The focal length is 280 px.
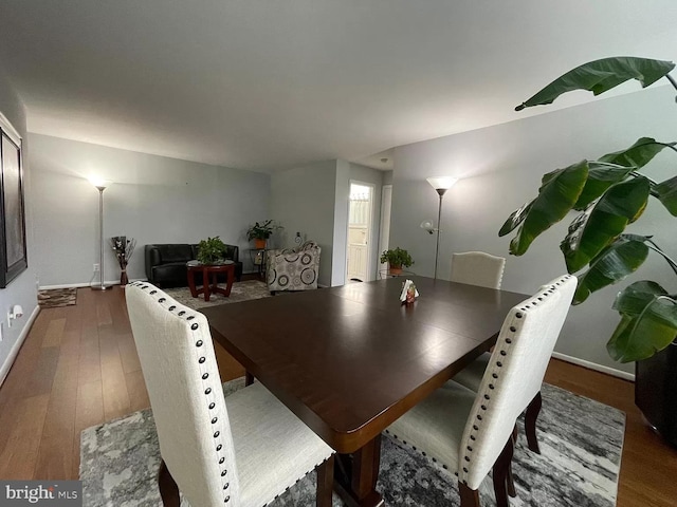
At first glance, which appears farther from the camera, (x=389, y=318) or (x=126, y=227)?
(x=126, y=227)

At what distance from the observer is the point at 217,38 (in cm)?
182

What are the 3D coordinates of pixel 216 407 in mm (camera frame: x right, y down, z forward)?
(-286, 361, 658)

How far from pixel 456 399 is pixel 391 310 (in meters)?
0.52

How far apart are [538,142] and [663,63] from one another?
1.87 metres

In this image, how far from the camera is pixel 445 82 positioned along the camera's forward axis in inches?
88.3

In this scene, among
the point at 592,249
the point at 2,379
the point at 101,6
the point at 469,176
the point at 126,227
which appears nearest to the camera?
the point at 592,249

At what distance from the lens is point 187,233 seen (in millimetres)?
5691

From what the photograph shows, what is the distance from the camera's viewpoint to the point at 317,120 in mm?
3172

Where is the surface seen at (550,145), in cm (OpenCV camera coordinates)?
(207, -106, 274)

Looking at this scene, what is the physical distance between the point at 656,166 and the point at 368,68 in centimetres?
242

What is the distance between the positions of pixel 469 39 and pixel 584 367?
2.89m

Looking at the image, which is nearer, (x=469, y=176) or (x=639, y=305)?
(x=639, y=305)

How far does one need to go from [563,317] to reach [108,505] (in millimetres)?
2006

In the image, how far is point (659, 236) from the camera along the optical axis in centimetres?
223

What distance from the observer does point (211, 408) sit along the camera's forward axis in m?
0.65

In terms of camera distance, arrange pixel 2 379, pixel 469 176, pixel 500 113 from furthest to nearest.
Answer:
pixel 469 176
pixel 500 113
pixel 2 379

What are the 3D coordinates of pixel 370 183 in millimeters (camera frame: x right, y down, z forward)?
(642, -1399, 5582)

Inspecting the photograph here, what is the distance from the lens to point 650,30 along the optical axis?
5.38 feet

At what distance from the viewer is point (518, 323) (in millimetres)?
775

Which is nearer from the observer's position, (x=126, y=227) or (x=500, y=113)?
(x=500, y=113)

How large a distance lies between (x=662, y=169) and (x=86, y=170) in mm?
7159

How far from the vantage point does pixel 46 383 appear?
2.00 metres
